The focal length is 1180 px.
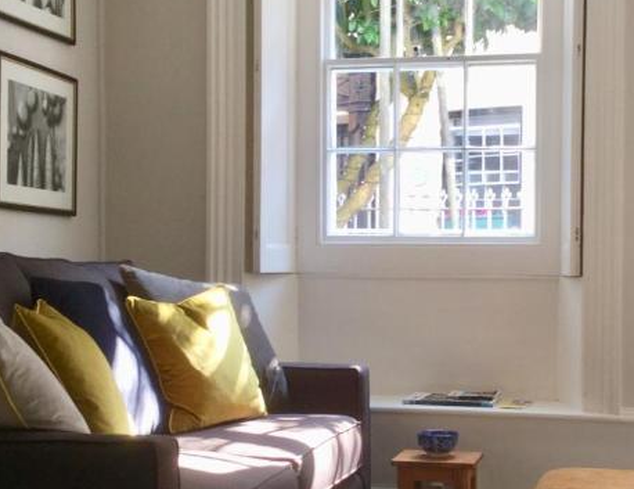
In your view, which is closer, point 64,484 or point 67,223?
point 64,484

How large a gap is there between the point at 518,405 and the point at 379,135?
1.29m

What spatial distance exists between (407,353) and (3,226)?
5.87 ft

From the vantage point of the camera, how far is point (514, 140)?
16.1ft

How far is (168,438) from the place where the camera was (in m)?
2.59

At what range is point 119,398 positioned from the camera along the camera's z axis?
317 cm

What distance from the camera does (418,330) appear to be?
16.3ft

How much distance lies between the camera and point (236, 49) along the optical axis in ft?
15.7

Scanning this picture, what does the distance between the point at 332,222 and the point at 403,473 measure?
4.29 ft

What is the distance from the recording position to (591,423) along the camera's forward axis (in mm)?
4322

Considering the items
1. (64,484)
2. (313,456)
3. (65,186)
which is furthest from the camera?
(65,186)

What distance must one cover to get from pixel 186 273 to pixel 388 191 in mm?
923

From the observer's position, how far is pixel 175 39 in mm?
4871

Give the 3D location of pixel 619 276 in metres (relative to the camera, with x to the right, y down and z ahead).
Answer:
(1.13, 0.12, 4.36)

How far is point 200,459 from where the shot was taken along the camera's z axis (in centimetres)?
308

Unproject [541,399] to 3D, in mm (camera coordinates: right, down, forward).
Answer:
(927, 639, 4803)

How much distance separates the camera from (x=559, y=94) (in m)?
4.82

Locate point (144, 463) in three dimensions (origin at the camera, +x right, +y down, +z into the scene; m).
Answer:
(-0.36, 0.46, 2.48)

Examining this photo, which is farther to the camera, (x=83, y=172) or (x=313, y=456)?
(x=83, y=172)

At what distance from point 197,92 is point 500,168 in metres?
1.29

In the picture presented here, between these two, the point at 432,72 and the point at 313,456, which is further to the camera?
the point at 432,72

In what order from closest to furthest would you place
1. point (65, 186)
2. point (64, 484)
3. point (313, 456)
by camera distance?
point (64, 484)
point (313, 456)
point (65, 186)

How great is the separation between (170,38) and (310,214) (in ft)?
3.06
